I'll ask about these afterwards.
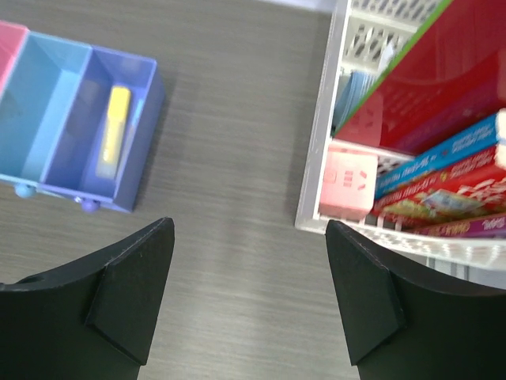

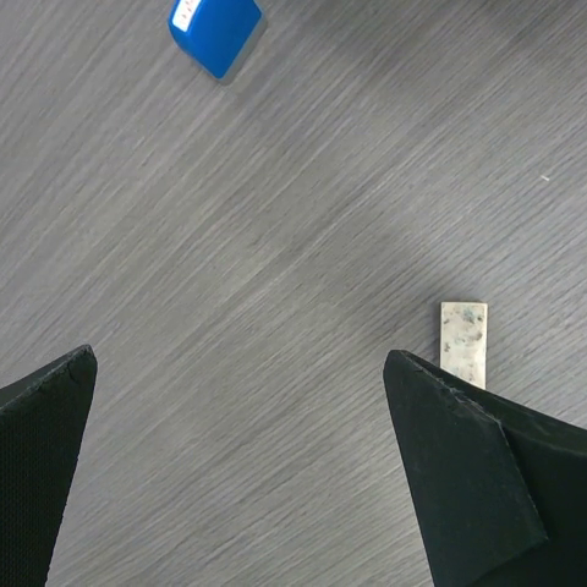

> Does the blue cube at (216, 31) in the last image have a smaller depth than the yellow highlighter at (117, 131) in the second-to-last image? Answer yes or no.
Yes
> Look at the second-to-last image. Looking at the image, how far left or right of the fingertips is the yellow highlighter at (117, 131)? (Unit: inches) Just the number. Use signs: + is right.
-6.6
